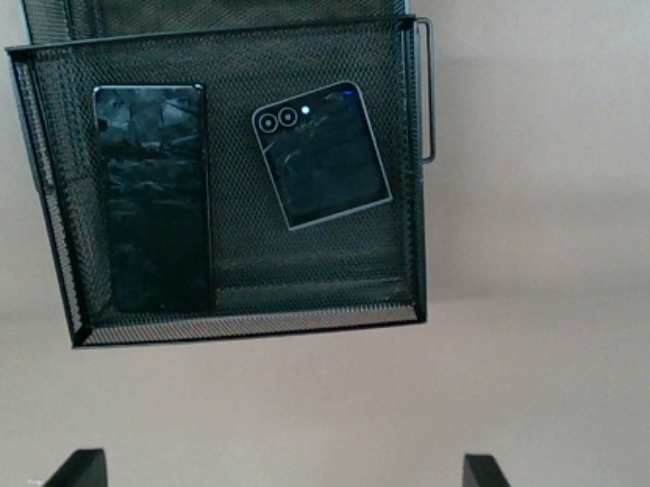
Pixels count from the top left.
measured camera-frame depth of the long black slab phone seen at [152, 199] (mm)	407
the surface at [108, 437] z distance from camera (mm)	611
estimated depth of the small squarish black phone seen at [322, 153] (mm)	416
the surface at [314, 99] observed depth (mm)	401
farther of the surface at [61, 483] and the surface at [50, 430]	surface at [50, 430]
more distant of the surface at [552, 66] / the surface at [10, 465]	surface at [10, 465]
